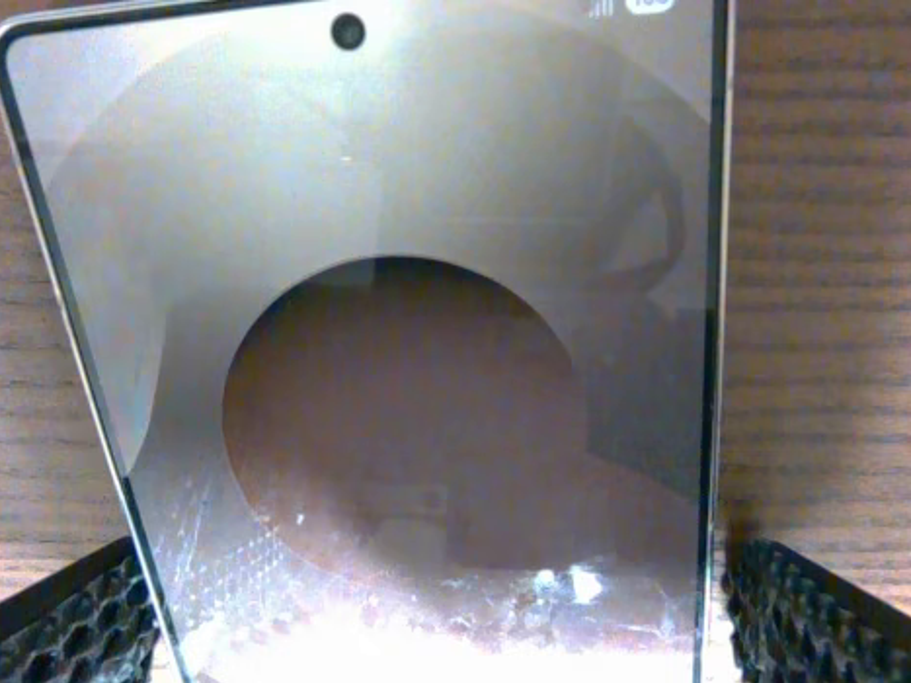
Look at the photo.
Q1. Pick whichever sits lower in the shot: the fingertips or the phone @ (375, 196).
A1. the fingertips

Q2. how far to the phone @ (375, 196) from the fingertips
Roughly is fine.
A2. ~6 centimeters

